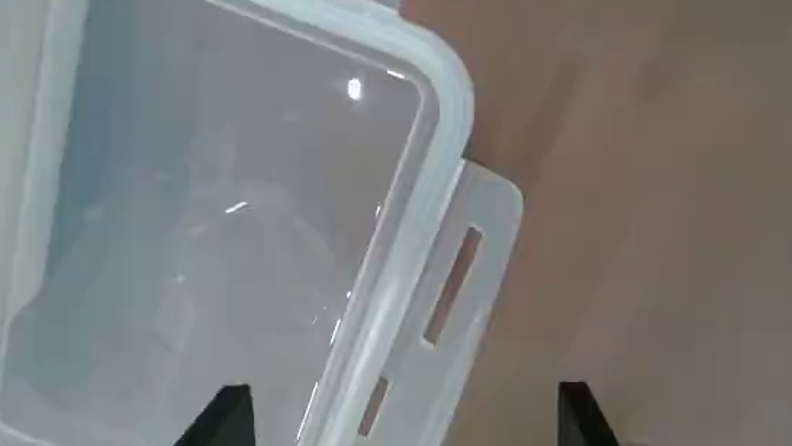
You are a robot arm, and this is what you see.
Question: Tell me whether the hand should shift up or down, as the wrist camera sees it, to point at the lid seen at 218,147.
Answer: Up.

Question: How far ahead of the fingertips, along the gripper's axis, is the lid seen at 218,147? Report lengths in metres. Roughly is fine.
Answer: 0.13 meters.

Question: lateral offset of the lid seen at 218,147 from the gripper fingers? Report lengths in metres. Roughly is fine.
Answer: Left by 0.10 meters.

